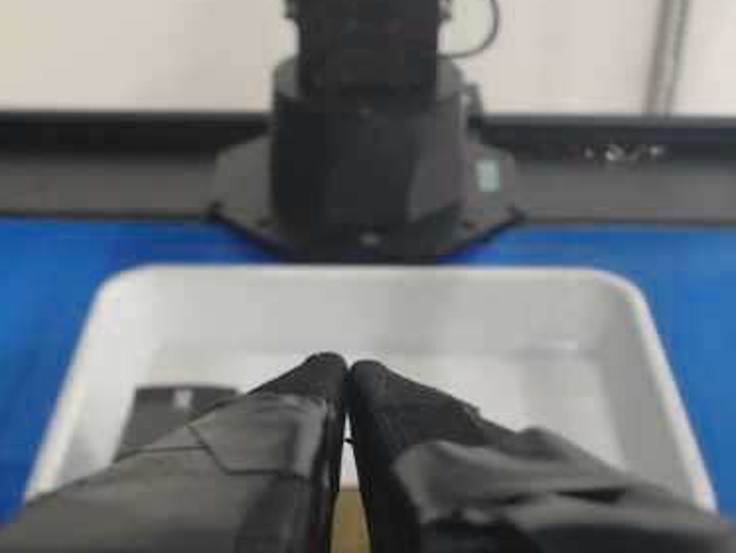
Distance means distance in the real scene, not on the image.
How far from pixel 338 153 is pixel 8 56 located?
1.038 metres

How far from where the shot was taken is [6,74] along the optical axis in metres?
1.679

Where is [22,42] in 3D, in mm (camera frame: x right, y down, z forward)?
(-451, -305, 1656)

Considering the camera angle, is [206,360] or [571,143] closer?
[206,360]

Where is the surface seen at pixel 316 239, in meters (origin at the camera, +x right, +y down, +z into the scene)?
(-0.032, -0.022, 0.777)

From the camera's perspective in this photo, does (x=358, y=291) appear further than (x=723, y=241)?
No

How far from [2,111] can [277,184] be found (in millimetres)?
286

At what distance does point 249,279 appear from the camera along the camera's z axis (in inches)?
26.93

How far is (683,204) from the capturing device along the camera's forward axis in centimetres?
88.7

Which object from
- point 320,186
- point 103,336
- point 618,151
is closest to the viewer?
point 103,336

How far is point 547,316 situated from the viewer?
2.296ft

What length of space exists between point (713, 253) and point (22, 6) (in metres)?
1.102

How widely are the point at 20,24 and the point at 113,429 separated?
3.741 feet

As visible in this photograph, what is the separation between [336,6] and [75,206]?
0.265m

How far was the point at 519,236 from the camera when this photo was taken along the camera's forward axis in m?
0.839

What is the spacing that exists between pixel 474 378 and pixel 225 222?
227 millimetres

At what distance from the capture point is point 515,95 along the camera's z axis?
65.34 inches

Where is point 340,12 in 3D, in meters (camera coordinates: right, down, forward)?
(-0.016, -0.148, 0.714)

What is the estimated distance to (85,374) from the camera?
1.999 ft

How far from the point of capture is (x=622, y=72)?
5.388 feet

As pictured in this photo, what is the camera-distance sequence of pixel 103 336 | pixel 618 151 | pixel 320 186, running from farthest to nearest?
pixel 618 151 → pixel 320 186 → pixel 103 336

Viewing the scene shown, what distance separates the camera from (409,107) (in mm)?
745

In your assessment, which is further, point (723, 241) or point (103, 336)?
point (723, 241)
